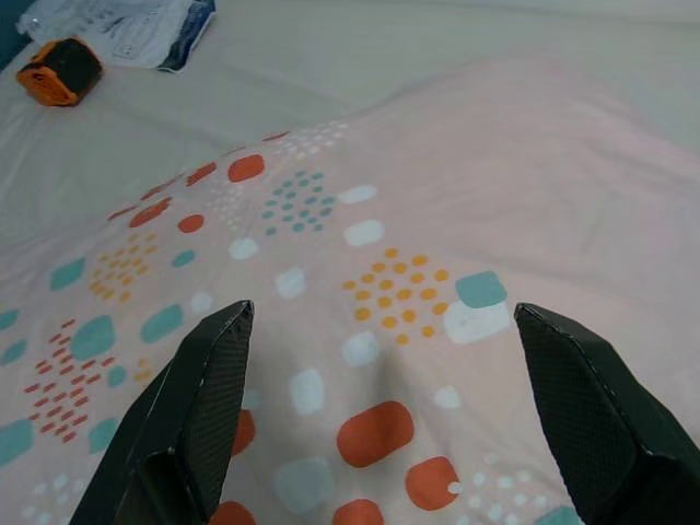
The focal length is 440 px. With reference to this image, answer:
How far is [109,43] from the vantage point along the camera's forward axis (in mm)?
721

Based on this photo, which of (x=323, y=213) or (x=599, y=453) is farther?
(x=323, y=213)

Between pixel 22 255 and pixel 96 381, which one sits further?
pixel 22 255

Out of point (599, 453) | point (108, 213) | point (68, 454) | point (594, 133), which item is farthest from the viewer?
point (108, 213)

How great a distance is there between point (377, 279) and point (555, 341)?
156 millimetres

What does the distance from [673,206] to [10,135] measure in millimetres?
784

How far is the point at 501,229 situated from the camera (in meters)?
0.258

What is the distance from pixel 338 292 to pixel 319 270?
0.74 inches

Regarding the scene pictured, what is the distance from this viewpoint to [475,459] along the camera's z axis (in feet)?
0.670

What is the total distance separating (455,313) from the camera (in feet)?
0.758

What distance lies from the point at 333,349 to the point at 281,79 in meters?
0.521

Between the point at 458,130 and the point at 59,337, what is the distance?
294 millimetres

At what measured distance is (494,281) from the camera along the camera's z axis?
0.783 ft

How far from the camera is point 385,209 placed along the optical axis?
27.6 centimetres

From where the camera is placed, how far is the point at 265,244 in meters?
0.272

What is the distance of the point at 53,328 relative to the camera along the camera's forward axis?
0.275 meters

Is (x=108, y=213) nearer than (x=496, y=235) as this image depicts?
No

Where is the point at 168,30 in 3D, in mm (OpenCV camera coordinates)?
(-301, -372, 721)

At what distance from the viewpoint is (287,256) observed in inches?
10.37

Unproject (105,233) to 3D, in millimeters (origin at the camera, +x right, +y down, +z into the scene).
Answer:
(-184, -18, 327)

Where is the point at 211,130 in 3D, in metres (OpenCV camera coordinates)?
(-0.190, -0.170, 0.594)

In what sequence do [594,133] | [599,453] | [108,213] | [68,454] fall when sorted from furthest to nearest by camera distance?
[108,213]
[594,133]
[68,454]
[599,453]

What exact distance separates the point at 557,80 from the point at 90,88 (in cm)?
66.3
